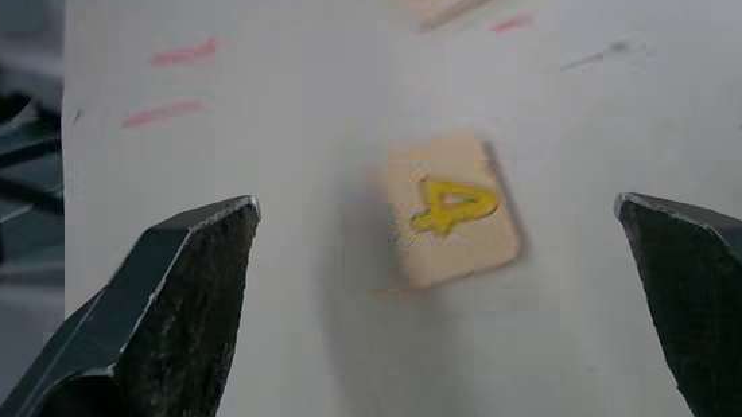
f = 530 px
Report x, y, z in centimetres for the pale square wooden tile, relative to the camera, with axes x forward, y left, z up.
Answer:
12.7, -1.4, -0.5
